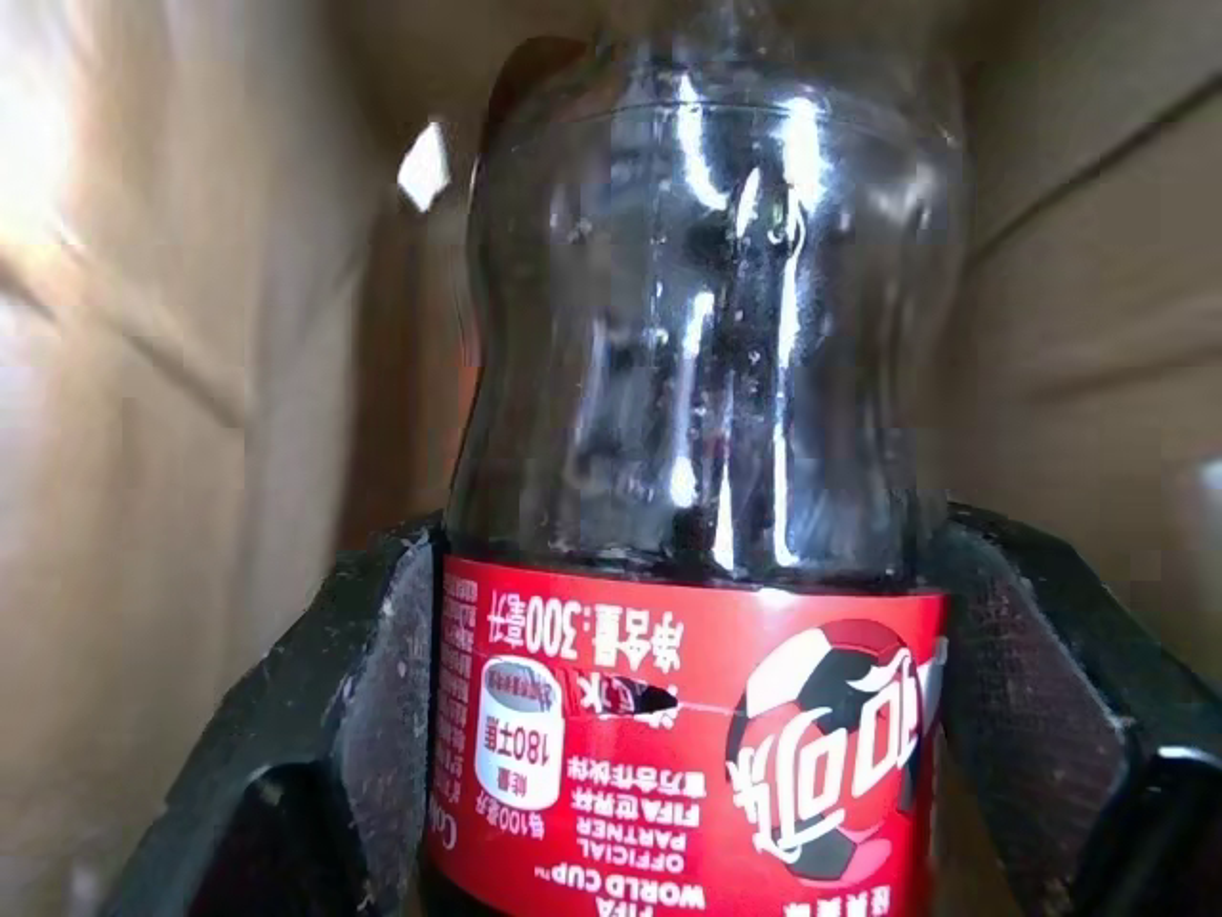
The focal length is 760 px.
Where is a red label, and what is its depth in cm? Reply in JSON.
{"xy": [766, 791], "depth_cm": 6.6}
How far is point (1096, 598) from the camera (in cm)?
7.0
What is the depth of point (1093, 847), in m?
0.062
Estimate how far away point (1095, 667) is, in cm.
6.4
